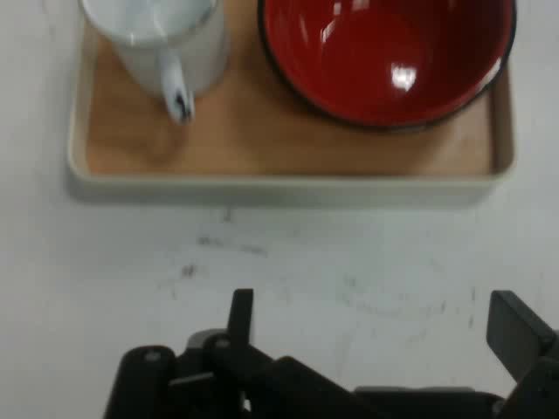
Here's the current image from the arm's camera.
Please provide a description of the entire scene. A pale-rimmed tray with a brown, wood-like base rests on a whitish surface bearing several dark marks. The tray holds a white mug and a glossy red bowl, both partly cut off by the top of the frame. Black gripper parts extend into view along the bottom and at the lower right.
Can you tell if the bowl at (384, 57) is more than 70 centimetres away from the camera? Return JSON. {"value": false}
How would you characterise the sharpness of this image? The image is somewhat soft and blurry.
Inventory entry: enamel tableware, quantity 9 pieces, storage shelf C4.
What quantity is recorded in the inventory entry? 9 pieces
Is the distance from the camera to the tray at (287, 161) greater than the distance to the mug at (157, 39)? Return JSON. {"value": true}
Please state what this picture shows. The picture shows a white mug and a red bowl with a dark rim on a tray, with a black gripper visible in the foreground.
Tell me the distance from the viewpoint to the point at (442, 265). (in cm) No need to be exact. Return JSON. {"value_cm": 36}
